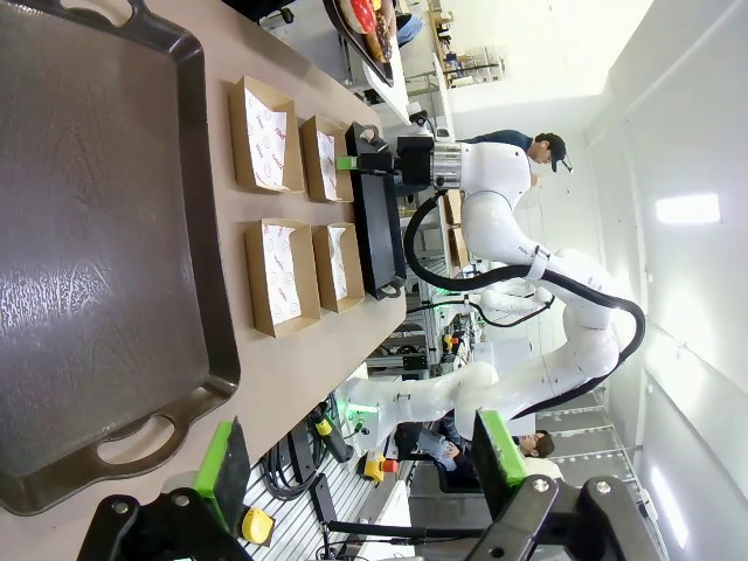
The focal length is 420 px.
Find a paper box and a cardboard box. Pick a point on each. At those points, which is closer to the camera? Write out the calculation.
Paper box: pixel (336, 286), depth ≈ 74.3 cm
Cardboard box: pixel (302, 251), depth ≈ 62.8 cm
Compare the depths: 62.8 < 74.3
Answer: cardboard box
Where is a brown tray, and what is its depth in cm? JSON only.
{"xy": [118, 332], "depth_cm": 30.0}
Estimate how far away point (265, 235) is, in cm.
50.7
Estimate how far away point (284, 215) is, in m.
0.59
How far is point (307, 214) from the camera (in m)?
0.67
